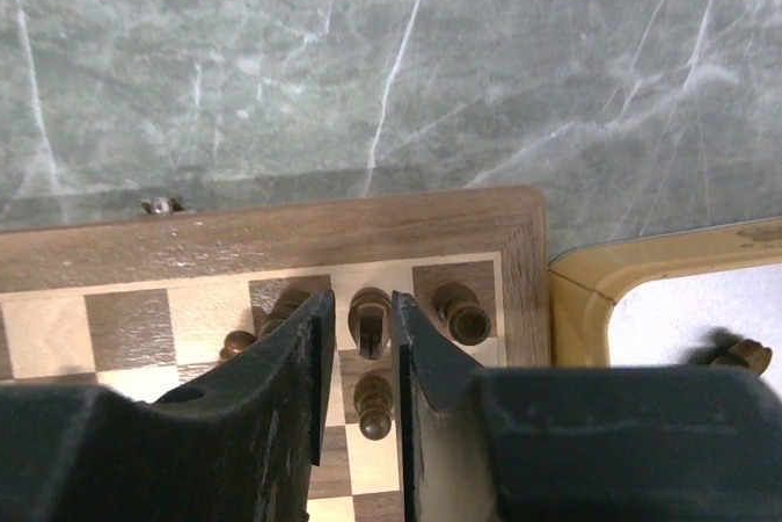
Measured sideways from the fingers, the position of the chessboard seen at x=104, y=304 is 9.8 cm left.
The remaining forward travel before the fingers are even with the chessboard seen at x=104, y=304 is 2.0 cm.
